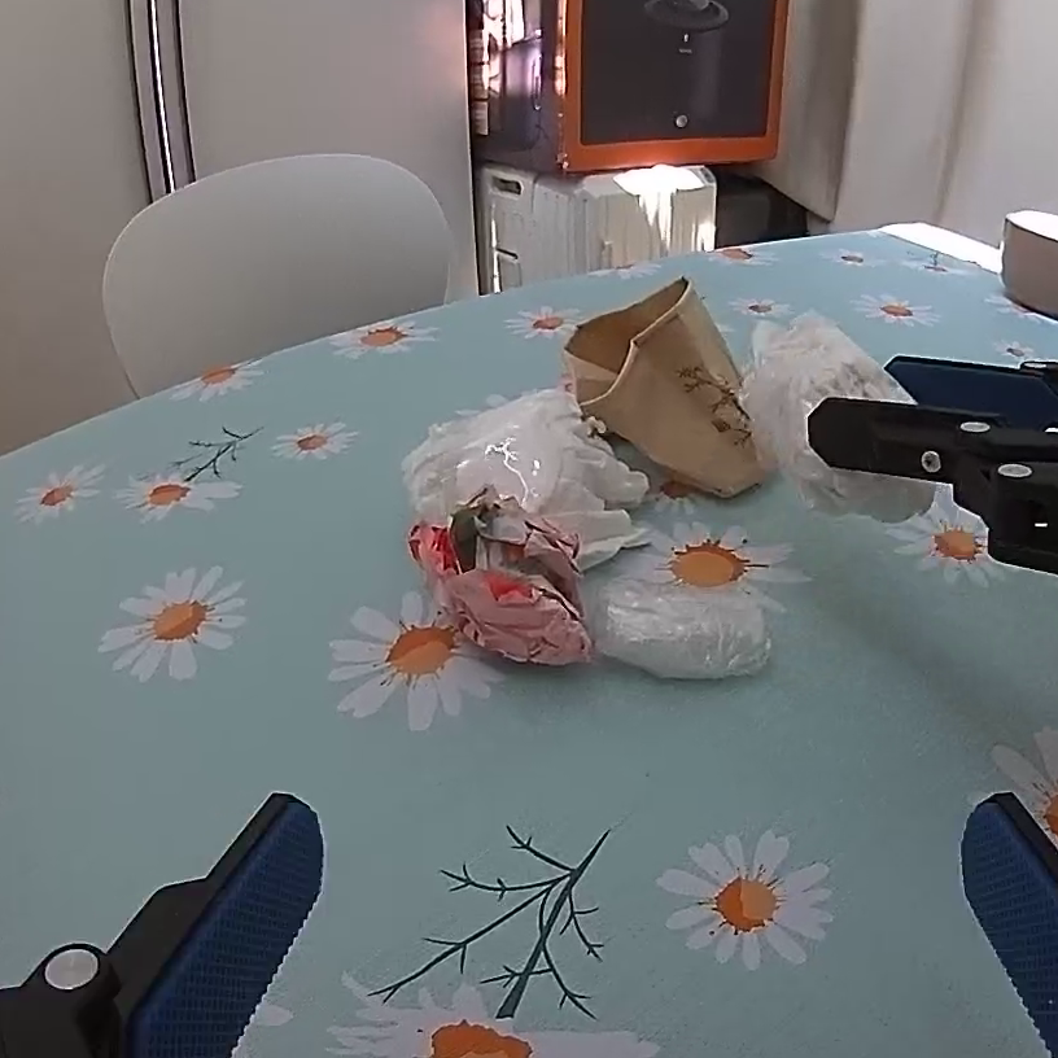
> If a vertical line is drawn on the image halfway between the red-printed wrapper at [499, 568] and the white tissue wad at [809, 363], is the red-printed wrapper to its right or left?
left
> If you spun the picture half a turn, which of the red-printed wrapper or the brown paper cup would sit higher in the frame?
the red-printed wrapper
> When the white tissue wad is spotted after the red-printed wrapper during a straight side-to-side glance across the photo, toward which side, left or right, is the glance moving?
right
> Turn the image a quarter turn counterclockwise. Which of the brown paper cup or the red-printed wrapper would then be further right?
the red-printed wrapper
